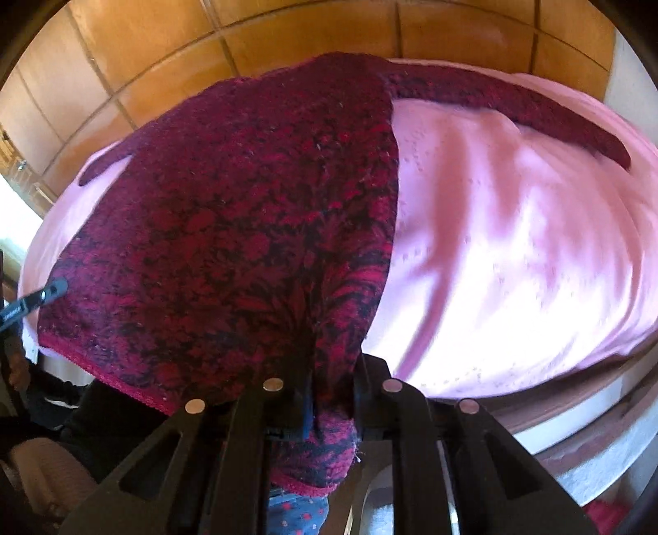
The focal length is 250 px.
the spot at (164, 338) depth from viewpoint: 5.0 inches
more remote of the spot at (326, 134) and the spot at (284, 234): the spot at (326, 134)
closest between the spot at (272, 238) and the spot at (320, 378): the spot at (320, 378)
camera depth of the spot at (301, 389): 2.8 inches
the spot at (347, 313) to the spot at (284, 234) straight line: 2.6 inches
sensor-to-spot at (347, 313) distance: 3.6 inches
